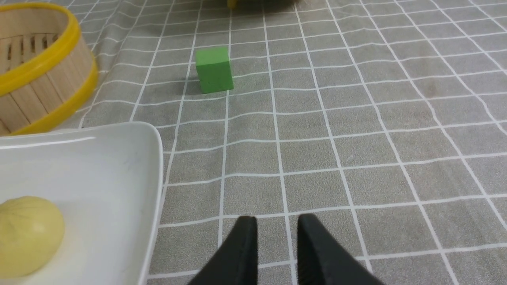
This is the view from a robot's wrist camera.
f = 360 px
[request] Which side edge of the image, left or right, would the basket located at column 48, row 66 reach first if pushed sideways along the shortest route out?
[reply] left
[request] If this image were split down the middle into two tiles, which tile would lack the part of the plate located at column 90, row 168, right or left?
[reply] right
